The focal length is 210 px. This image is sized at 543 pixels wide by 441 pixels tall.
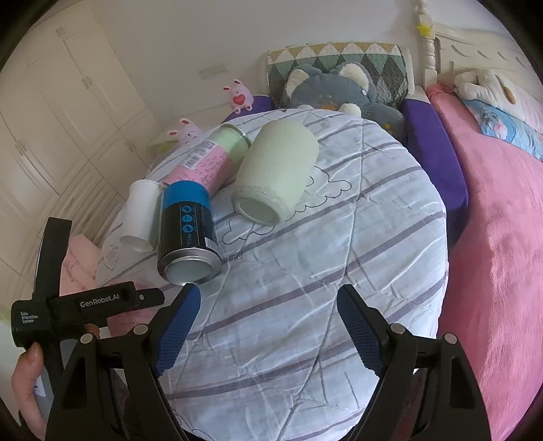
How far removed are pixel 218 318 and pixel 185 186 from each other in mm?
153

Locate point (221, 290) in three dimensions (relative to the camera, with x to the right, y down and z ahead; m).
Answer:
(-0.045, 0.058, 0.201)

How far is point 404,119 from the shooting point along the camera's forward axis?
0.53 m

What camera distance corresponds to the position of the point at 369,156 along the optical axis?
0.24m

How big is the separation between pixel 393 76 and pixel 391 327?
97.4cm

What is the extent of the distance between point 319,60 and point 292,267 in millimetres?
968

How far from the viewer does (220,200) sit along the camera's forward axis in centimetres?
28.0

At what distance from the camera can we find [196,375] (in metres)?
0.15

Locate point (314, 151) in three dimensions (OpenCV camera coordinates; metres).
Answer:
(0.054, -0.092, 0.220)

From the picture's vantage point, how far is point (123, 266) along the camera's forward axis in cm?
27.3

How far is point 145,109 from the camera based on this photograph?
1577mm

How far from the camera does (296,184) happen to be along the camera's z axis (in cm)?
20.0

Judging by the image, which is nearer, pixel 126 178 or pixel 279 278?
pixel 279 278

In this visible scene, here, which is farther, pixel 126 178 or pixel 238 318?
pixel 126 178

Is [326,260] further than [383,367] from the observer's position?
Yes

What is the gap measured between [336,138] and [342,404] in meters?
0.33

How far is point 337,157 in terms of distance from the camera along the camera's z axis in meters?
0.26

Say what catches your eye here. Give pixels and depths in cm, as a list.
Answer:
- pink-and-green tin [210,159]: 25.8 cm
- pale green cup [275,173]: 19.1 cm
